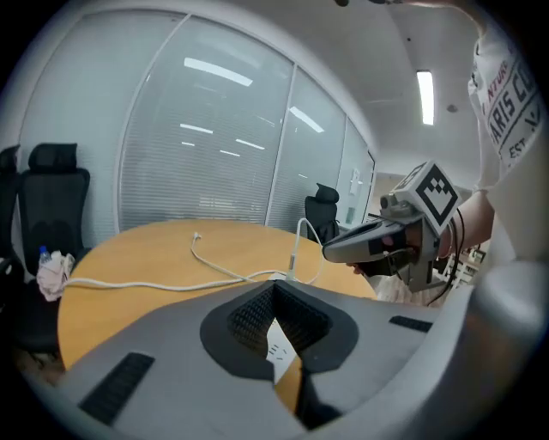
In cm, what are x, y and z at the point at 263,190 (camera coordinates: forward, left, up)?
(101.3, 8.1, 22.0)

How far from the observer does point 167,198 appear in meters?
0.644

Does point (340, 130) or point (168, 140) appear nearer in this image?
point (168, 140)

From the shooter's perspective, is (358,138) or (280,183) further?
(358,138)

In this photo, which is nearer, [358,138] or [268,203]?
[268,203]

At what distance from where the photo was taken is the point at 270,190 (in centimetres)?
104.4

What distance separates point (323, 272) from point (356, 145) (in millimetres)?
2319

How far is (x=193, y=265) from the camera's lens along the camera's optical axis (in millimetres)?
315

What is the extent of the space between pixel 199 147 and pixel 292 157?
0.757m

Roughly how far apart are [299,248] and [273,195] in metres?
0.585

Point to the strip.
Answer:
(279, 344)

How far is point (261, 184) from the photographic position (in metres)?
0.985

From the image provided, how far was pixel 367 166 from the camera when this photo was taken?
2348mm

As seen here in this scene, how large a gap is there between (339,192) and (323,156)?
2.083 ft

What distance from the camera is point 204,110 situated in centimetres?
60.6

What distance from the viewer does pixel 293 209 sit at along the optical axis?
1.259 metres

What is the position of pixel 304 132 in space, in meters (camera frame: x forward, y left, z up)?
(1.089, -0.296, 0.815)

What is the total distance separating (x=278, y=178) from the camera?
1.054 meters
